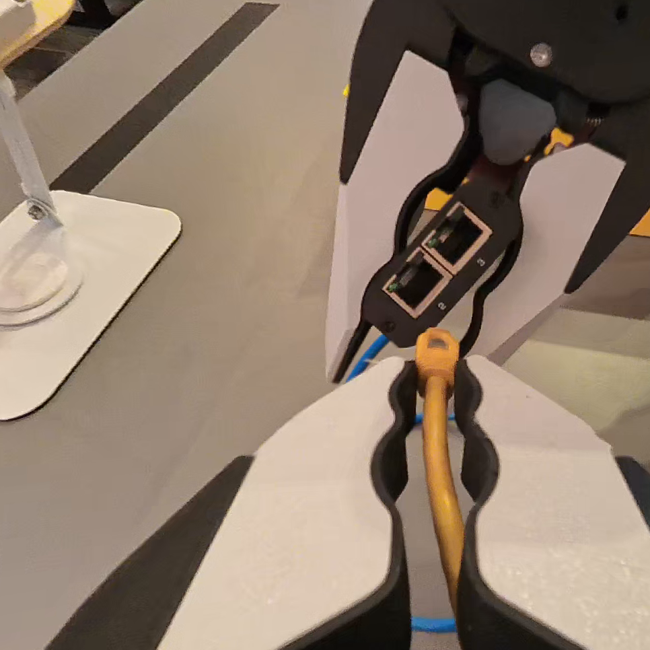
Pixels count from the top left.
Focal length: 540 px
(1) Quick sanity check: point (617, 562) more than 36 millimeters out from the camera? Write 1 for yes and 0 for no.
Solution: 1
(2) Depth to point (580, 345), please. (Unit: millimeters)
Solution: It's roughly 363 millimeters from the lens.
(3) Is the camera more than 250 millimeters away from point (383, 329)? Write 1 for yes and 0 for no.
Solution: 0
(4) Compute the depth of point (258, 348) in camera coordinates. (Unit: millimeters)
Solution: The camera is 425 millimeters from point (258, 348).
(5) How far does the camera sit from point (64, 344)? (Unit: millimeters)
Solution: Depth: 463 millimeters.
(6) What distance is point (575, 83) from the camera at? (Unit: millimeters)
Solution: 149 millimeters or so.
